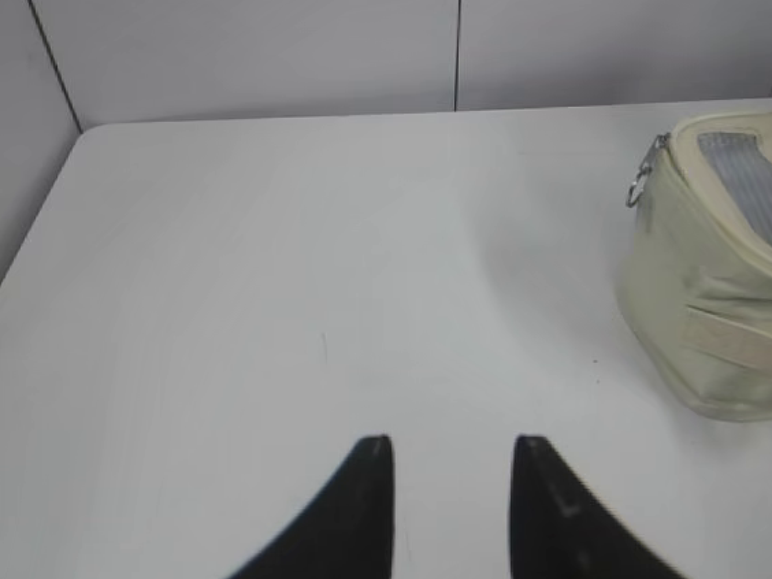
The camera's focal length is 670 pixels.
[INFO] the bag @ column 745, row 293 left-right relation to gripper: right
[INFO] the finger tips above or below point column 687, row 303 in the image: below
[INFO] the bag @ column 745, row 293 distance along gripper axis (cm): 25.3
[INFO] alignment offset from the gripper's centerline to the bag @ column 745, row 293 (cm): right by 16.7; down by 5.7
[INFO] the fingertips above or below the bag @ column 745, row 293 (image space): below
